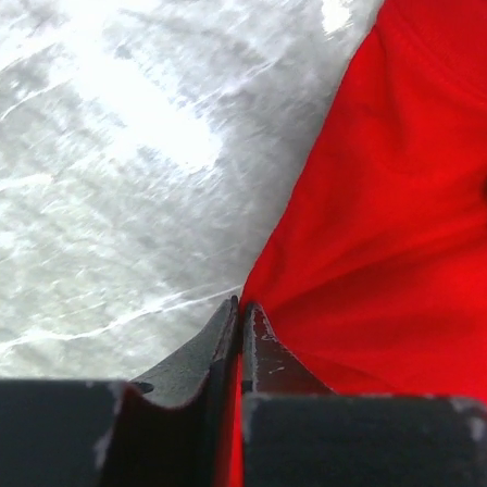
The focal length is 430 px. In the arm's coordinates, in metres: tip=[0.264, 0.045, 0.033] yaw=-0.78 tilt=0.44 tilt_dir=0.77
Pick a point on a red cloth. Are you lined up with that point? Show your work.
Red cloth: pixel (434, 260)
Going straight down, the gripper lands at: (245, 286)
Gap right in the image ≈ 0.070 m
Gap up in the image ≈ 0.013 m
Image right, in the arm's axes = (cos(yaw), sin(yaw)) = (cos(-0.78), sin(-0.78)) = (0.711, -0.703)
Image up, in the arm's axes = (-sin(yaw), cos(yaw)) = (0.703, 0.711)
Move = gap right * image right + gap up * image up = 0.070 * (0.711, -0.703) + 0.013 * (0.703, 0.711) = (0.059, -0.040) m
Goal = tip + move = (0.264, 0.045) + (0.059, -0.040) = (0.323, 0.005) m
Distance to move = sqrt(0.059^2 + (-0.040)^2) = 0.071 m
Lined up (within 0.02 m)? 0.071 >= 0.02, so no
